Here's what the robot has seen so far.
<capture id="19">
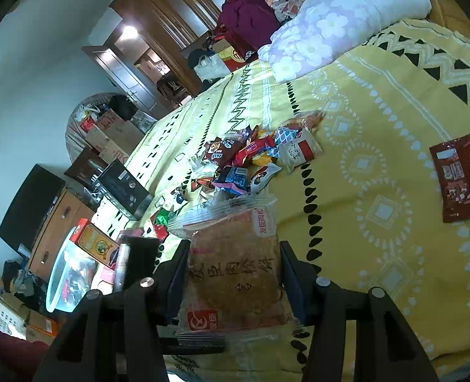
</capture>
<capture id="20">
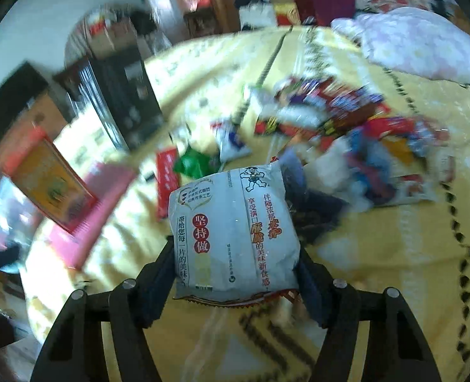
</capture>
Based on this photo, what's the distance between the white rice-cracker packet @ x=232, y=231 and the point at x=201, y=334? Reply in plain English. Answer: approx 0.096 meters
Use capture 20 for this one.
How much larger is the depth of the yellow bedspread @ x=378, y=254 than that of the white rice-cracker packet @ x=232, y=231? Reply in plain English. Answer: Something like 0.030 meters.
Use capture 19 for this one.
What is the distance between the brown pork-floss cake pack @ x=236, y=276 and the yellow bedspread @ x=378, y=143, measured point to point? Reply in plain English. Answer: It's about 0.275 meters.
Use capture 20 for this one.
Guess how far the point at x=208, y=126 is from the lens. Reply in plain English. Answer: 0.286 meters or so.
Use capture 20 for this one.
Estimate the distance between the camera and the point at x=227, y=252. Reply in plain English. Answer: Somewhere near 0.090 meters.
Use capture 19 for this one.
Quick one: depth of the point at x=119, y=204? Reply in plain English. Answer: 0.502 meters, roughly.
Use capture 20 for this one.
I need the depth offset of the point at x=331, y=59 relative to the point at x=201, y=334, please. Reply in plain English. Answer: Roughly 0.272 meters farther from the camera.
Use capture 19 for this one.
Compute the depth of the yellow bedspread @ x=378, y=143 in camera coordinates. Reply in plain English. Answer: Depth: 0.226 meters.
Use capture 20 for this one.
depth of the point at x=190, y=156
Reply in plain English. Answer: 0.221 meters or so.
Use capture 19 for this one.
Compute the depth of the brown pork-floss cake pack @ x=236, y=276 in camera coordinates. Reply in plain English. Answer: 0.099 meters or so.
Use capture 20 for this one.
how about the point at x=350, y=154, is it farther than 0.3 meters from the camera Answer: Nope
